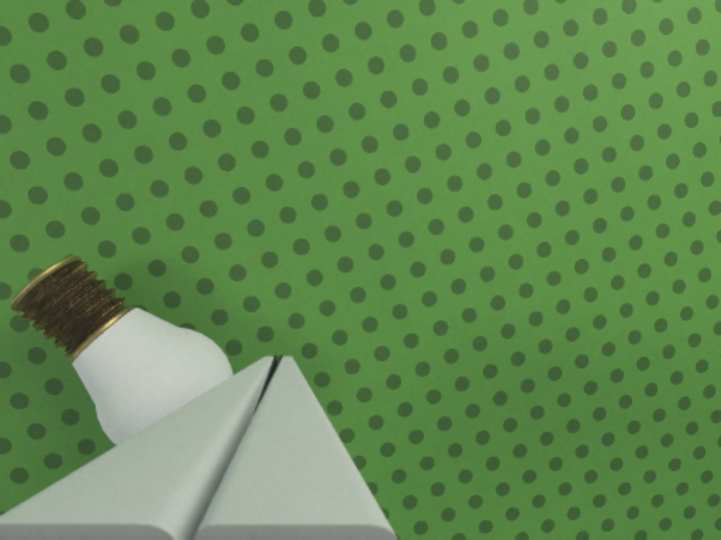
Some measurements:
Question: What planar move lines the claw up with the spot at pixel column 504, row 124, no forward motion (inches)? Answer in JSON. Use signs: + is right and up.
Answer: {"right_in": 3.1, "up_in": 2.2}

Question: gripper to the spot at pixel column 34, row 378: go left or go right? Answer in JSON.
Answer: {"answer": "left"}

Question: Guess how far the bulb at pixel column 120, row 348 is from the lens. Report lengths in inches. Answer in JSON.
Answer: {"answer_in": 5.7}

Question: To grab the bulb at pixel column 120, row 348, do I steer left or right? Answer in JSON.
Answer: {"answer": "left"}

